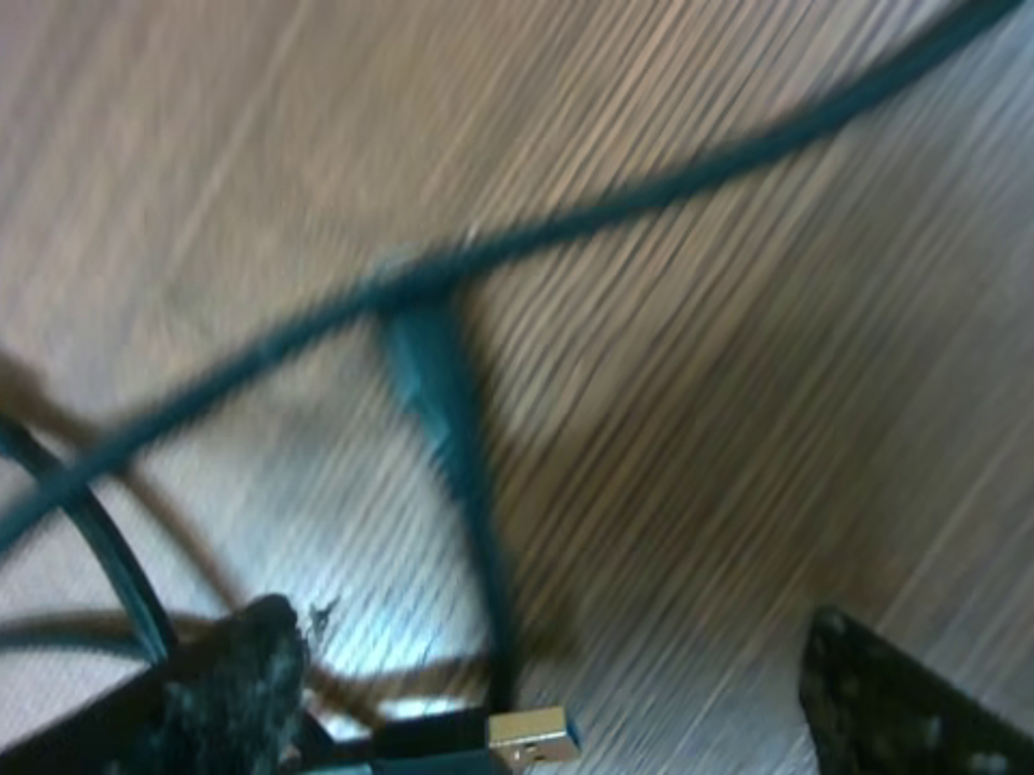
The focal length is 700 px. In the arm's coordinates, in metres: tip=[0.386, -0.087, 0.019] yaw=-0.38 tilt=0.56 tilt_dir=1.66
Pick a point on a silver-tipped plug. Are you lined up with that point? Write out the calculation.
Silver-tipped plug: at (539, 737)
Spot straight below the gripper: (599, 586)
Gap right in the picture ≈ -0.008 m
Gap up in the picture ≈ -0.023 m
Picture right, in the arm's axes = (cos(yaw), sin(yaw)) = (cos(-0.38), sin(-0.38)) = (0.929, -0.371)
Picture up, in the arm's axes = (-sin(yaw), cos(yaw)) = (0.371, 0.929)
Move = gap right × picture right + gap up × picture up = -0.008 × (0.929, -0.371) + (-0.023) × (0.371, 0.929) = (-0.016, -0.018) m
Target = tip + move = (0.386, -0.087) + (-0.016, -0.018) = (0.370, -0.105) m
Length of the move = √((-0.016)² + (-0.018)²) = 0.024 m
Lined up (within 0.02 m)? 0.024 ≥ 0.02, so no
